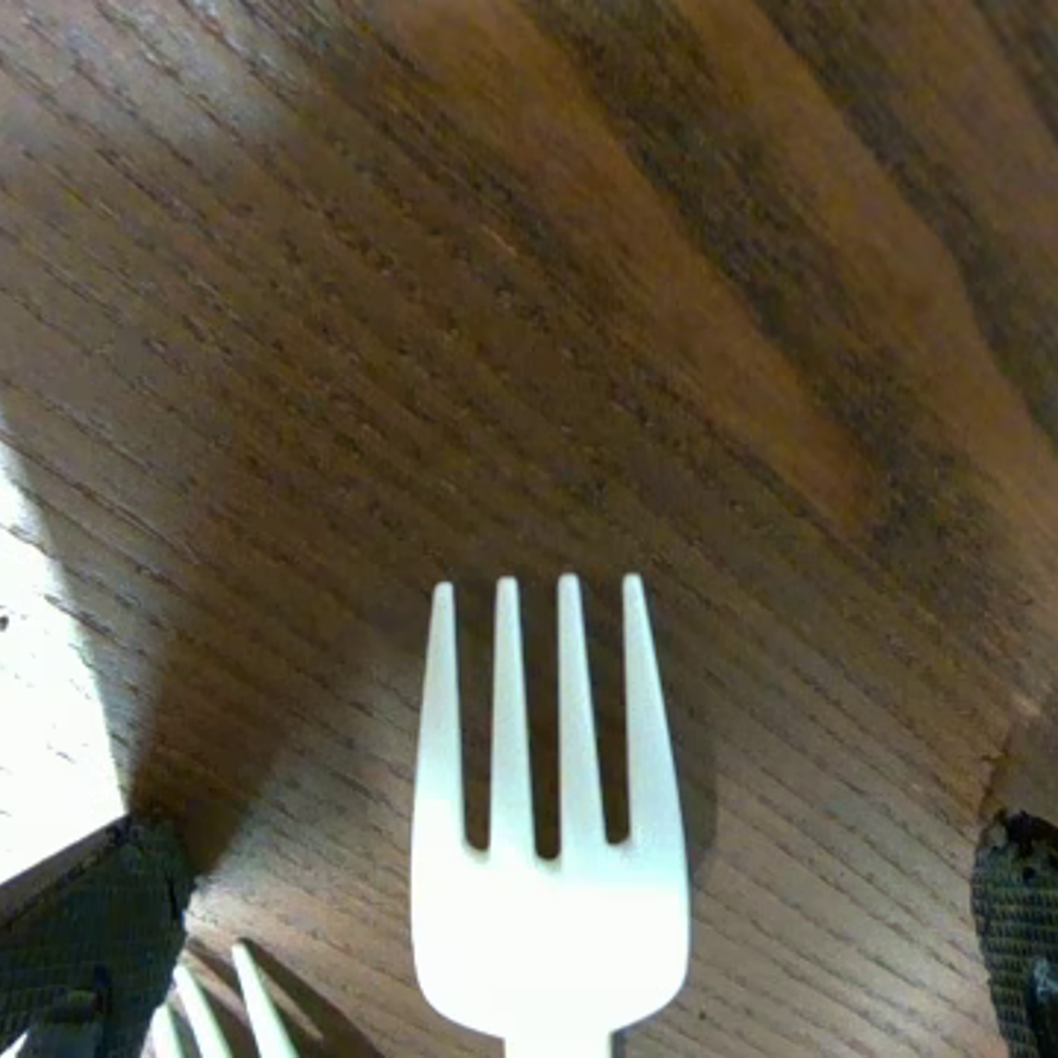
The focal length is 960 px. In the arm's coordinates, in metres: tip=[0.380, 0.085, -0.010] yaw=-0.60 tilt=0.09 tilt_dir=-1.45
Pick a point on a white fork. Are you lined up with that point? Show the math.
White fork: pixel (551, 938)
Spot straight below the gripper: (559, 868)
Error right in the image ≈ -0.001 m
Error up in the image ≈ -0.003 m
Image right, in the arm's axes = (cos(yaw), sin(yaw)) = (cos(-0.60), sin(-0.60)) = (0.825, -0.565)
Image up, in the arm's axes = (-sin(yaw), cos(yaw)) = (0.565, 0.825)
Move = error right * image right + error up * image up = -0.001 * (0.825, -0.565) + (-0.003) * (0.565, 0.825) = (-0.003, -0.002) m
Target = tip + move = (0.380, 0.085) + (-0.003, -0.002) = (0.377, 0.083) m
Distance to move = sqrt((-0.003)^2 + (-0.002)^2) = 0.004 m
Lined up (within 0.02 m)? 0.004 < 0.02, so yes
